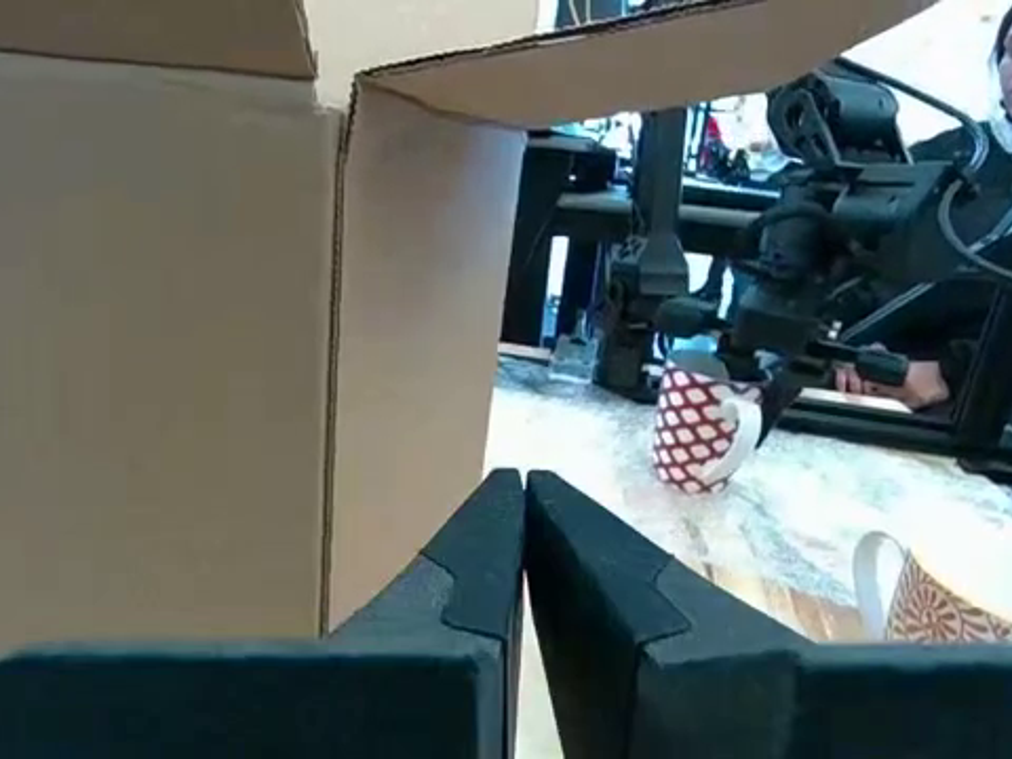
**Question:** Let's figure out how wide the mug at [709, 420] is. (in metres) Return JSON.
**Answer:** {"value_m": 0.080}

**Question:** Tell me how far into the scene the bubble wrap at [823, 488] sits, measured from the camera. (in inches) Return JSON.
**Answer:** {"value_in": 23.9}

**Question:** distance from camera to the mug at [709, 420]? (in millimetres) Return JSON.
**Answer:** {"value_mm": 547}

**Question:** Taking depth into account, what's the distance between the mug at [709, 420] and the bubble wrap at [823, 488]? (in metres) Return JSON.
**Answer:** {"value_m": 0.151}

